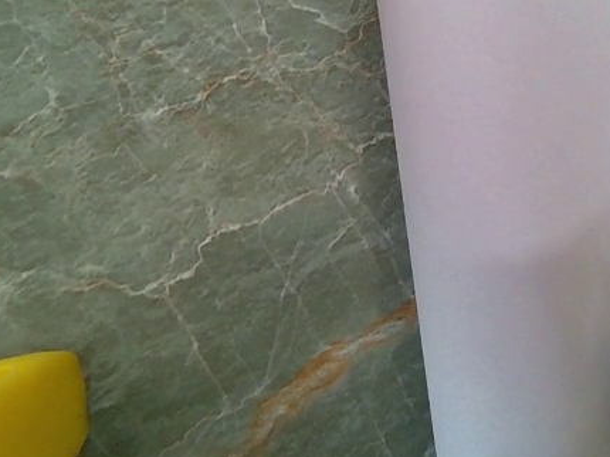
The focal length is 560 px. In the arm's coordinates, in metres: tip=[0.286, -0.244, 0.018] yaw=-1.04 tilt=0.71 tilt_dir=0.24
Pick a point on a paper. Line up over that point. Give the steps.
Paper: pixel (583, 230)
Going straight down, the gripper lands at: (359, 360)
Offset right in the image ≈ 0.044 m
Offset up in the image ≈ 0.023 m
Image right, in the arm's axes = (cos(yaw), sin(yaw)) = (cos(-1.04), sin(-1.04)) = (0.506, -0.862)
Image up, in the arm's axes = (-sin(yaw), cos(yaw)) = (0.862, 0.506)
Move = offset right × image right + offset up × image up = 0.044 × (0.506, -0.862) + 0.023 × (0.862, 0.506) = (0.042, -0.026) m
Target = tip + move = (0.286, -0.244) + (0.042, -0.026) = (0.328, -0.270) m
Distance to move = √(0.042² + (-0.026)²) = 0.049 m
Lined up before the move (within 0.02 m)? 0.049 ≥ 0.02, so no
